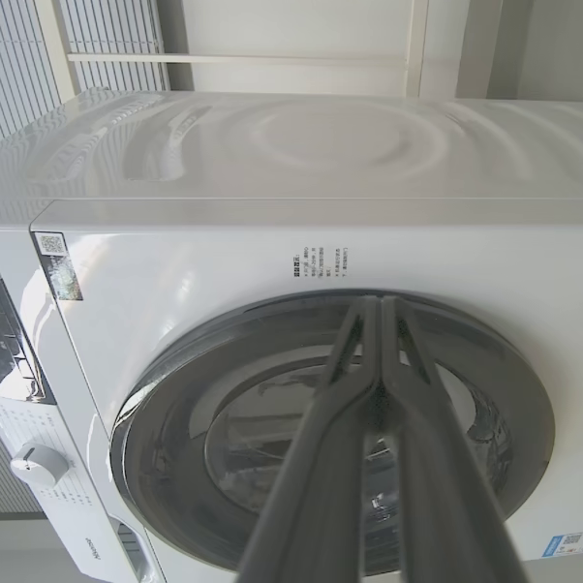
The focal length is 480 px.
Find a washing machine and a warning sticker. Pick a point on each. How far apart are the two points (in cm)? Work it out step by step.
Washing machine: at (146, 255), depth ≈ 39.6 cm
Warning sticker: at (322, 261), depth ≈ 41.0 cm
Gap across the image ≈ 14.5 cm
Depth gap = 41.0 - 39.6 = 1.4 cm
Total distance = √(gap across the image² + depth gap²) = √(14.5² + 1.4²) = 14.6 cm
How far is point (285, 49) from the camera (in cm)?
122.8
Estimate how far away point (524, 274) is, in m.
0.433
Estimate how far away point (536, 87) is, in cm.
103.5
